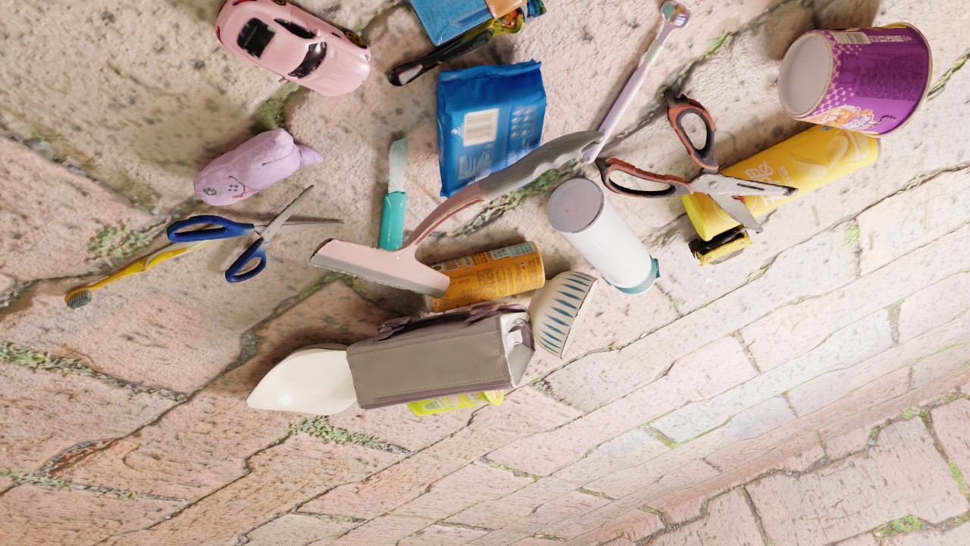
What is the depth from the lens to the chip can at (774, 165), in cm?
81.5
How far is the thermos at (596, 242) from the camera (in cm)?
84.4
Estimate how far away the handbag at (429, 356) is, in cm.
85.1
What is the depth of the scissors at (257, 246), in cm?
68.6
